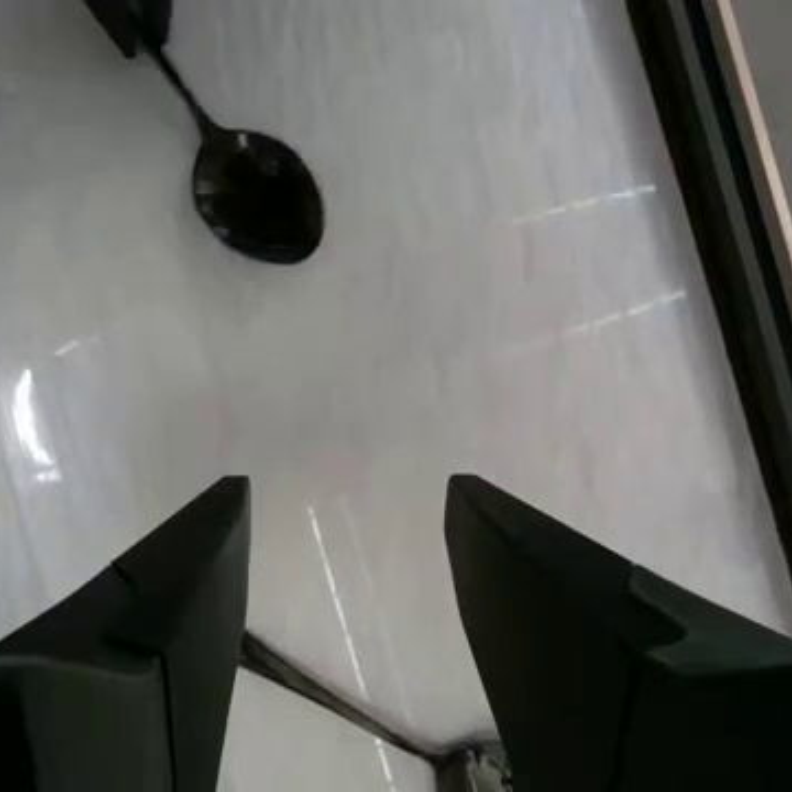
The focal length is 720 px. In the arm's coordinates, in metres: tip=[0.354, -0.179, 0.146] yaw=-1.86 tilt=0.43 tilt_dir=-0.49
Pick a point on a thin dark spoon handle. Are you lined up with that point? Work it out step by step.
Thin dark spoon handle: pixel (205, 124)
Where the gripper would land: (294, 474)
Error right in the image ~ -0.032 m
Error up in the image ~ 0.120 m
Image right, in the arm's axes = (cos(yaw), sin(yaw)) = (cos(-1.86), sin(-1.86)) = (-0.285, -0.958)
Image up, in the arm's axes = (-sin(yaw), cos(yaw)) = (0.958, -0.285)
Move = error right * image right + error up * image up = -0.032 * (-0.285, -0.958) + 0.120 * (0.958, -0.285) = (0.124, -0.004) m
New position = tip + move = (0.354, -0.179) + (0.124, -0.004) = (0.478, -0.183) m
Distance to move = sqrt(0.124**2 + (-0.004)**2) = 0.124 m
Lined up (within 0.02 m)? 0.124 >= 0.02, so no
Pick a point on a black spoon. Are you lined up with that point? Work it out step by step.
Black spoon: pixel (260, 207)
Where the gripper would land: (294, 474)
Error right in the image ~ -0.013 m
Error up in the image ~ 0.089 m
Image right, in the arm's axes = (cos(yaw), sin(yaw)) = (cos(-1.86), sin(-1.86)) = (-0.285, -0.958)
Image up, in the arm's axes = (-sin(yaw), cos(yaw)) = (0.958, -0.285)
Move = error right * image right + error up * image up = -0.013 * (-0.285, -0.958) + 0.089 * (0.958, -0.285) = (0.089, -0.013) m
New position = tip + move = (0.354, -0.179) + (0.089, -0.013) = (0.443, -0.192) m
Distance to move = sqrt(0.089**2 + (-0.013)**2) = 0.090 m
Lined up (within 0.02 m)? 0.090 >= 0.02, so no
